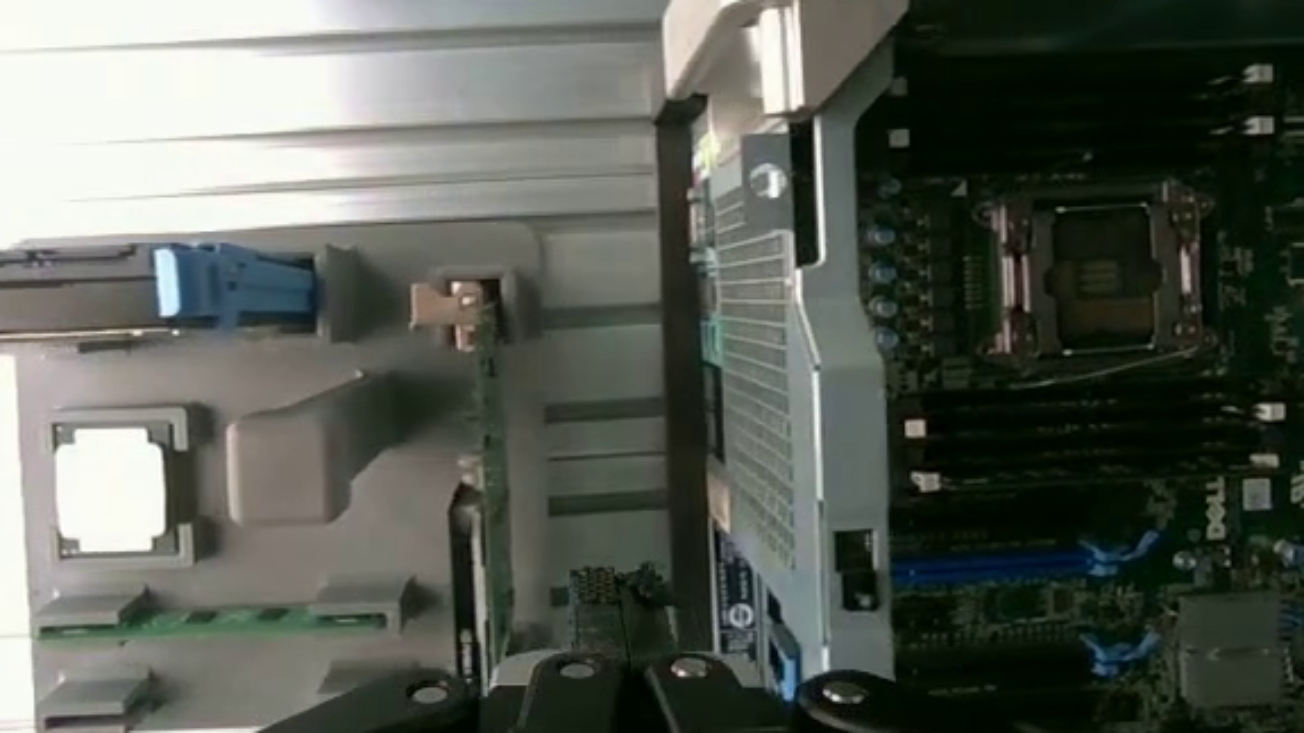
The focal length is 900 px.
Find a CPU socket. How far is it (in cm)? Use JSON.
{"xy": [1101, 268], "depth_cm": 36.4}
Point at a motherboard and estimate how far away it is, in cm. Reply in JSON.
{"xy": [1085, 223], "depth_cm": 36.3}
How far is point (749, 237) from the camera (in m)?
0.278
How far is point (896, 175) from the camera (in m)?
0.361
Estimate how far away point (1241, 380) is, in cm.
36.6
